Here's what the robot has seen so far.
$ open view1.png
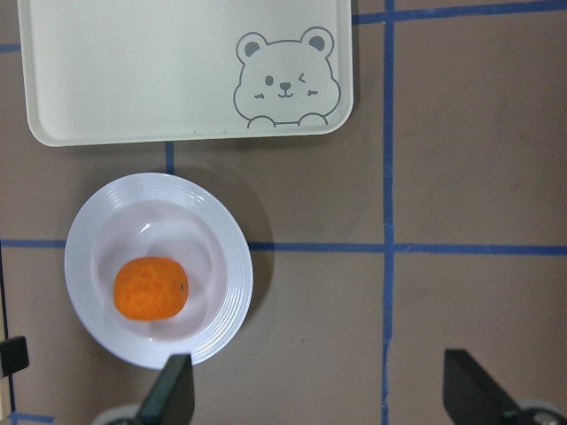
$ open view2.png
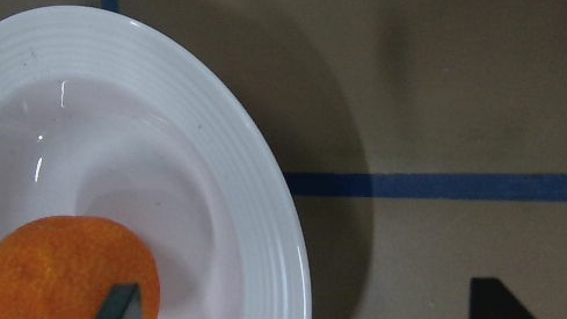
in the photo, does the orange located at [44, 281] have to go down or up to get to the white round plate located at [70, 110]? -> up
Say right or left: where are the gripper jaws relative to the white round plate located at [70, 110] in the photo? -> right
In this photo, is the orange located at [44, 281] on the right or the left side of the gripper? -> left
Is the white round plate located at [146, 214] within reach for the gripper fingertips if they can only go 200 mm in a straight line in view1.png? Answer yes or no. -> no
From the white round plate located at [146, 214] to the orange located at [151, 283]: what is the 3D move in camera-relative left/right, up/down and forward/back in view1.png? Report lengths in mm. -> right: 20 mm; down: 70 mm; back: 45 mm
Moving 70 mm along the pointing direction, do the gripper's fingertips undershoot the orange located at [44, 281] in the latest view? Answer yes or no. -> no
